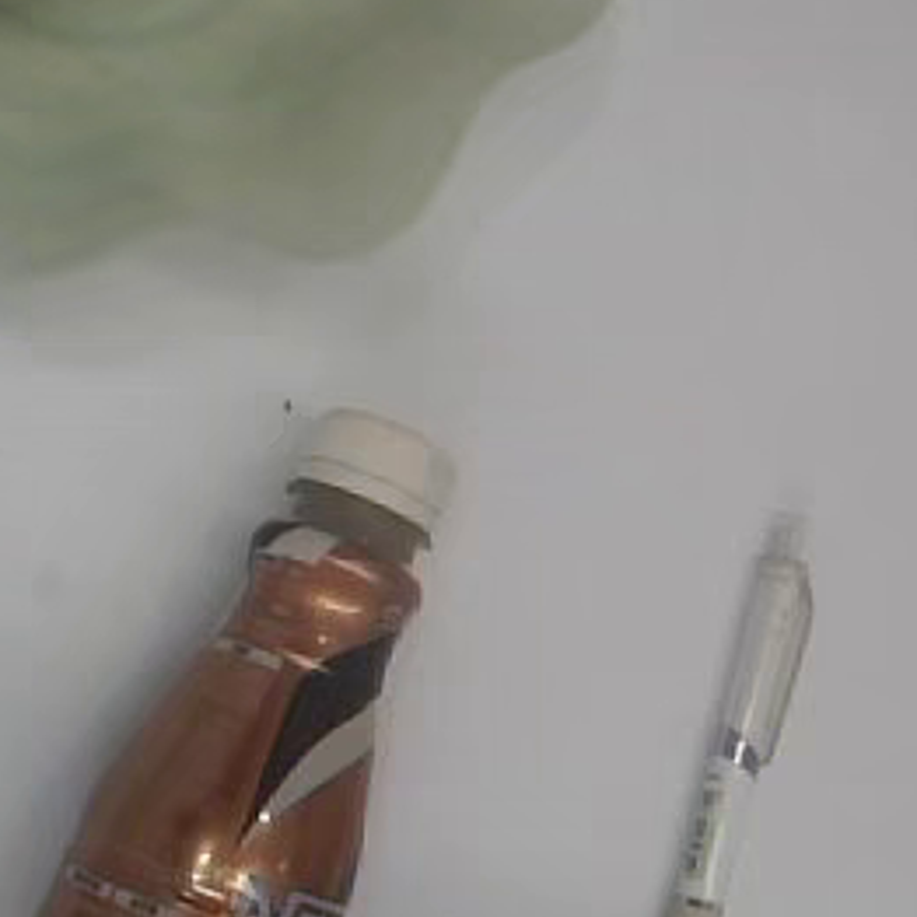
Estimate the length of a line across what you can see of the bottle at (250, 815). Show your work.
True size ≈ 5.1 cm
Edges: (117, 762), (355, 857)
Size in pixels = √((355 − 117)² + (857 − 762)²) = 256 px
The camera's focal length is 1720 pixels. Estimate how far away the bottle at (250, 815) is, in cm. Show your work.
Distance = focal length × true size / size in pixels = 1720 × 5.1 / 256 = 34.3 cm
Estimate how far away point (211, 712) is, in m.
0.340
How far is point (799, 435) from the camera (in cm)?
41.6
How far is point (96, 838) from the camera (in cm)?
33.8
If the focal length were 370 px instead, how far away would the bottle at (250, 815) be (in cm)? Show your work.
Distance = focal length × true size / size in pixels = 370 × 5.1 / 256 = 7.4 cm
